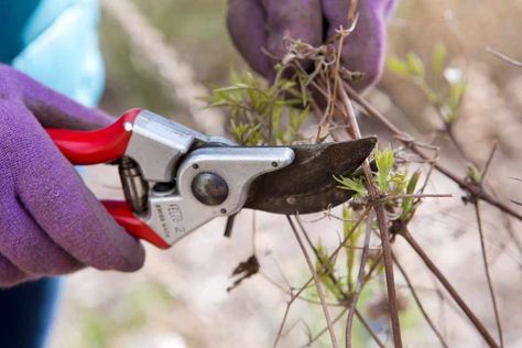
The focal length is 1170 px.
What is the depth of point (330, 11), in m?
0.640
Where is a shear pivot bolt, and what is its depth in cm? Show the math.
Position in the image: (209, 188)
Opposite edges: (193, 180), (226, 197)
Span in the image = √((226 − 193)² + (197 − 180)²) = 37 px
Physical span ≈ 1.9 cm
Depth = focal length × physical span / span in the image = 1170 × 1.9 / 37 = 60.1 cm
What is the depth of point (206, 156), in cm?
58.5
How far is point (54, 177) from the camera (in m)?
0.586
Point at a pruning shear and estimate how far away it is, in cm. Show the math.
Position in the image: (205, 175)
Opposite edges: (56, 145), (347, 175)
Span in the image = √((347 − 56)² + (175 − 145)²) = 293 px
Physical span ≈ 14.8 cm
Depth = focal length × physical span / span in the image = 1170 × 14.8 / 293 = 59.1 cm
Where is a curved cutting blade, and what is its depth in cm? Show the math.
Position in the image: (310, 178)
Opposite edges: (245, 207), (376, 142)
Span in the image = √((376 − 245)² + (207 − 142)²) = 146 px
Physical span ≈ 7.1 cm
Depth = focal length × physical span / span in the image = 1170 × 7.1 / 146 = 56.9 cm
